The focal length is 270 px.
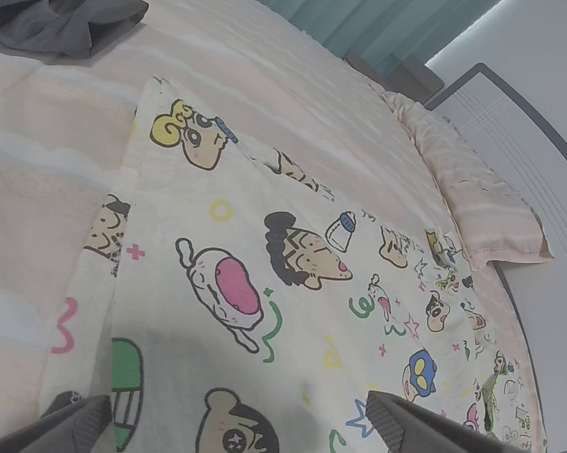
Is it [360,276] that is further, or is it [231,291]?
[360,276]

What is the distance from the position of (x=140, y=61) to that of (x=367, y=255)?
23.8cm

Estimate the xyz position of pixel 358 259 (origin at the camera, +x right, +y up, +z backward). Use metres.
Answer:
(0.058, -0.024, -0.209)

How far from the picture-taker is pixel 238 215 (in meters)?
0.152

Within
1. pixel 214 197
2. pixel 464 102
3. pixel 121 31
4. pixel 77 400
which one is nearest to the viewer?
pixel 77 400

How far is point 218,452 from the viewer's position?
0.078 metres

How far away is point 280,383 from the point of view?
0.364ft

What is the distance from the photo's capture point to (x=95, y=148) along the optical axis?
0.118 m

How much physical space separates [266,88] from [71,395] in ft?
1.044

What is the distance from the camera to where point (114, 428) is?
64 millimetres

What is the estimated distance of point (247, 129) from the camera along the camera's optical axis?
217mm

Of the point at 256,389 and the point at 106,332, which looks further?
the point at 256,389

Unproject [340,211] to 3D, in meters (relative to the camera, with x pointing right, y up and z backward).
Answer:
(0.045, 0.012, -0.221)

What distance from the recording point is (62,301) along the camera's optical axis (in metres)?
0.074

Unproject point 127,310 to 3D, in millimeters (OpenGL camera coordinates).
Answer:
(-57, -31, -88)

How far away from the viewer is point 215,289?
0.117 metres

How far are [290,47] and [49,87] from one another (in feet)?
1.795

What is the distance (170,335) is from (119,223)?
5.3cm

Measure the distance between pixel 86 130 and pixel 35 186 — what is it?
0.152 ft

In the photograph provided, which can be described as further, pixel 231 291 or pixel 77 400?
pixel 231 291

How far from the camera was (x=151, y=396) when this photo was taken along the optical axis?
0.076m

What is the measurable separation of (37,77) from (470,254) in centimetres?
75.1

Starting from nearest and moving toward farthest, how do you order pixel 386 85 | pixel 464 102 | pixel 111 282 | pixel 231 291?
pixel 111 282 → pixel 231 291 → pixel 464 102 → pixel 386 85
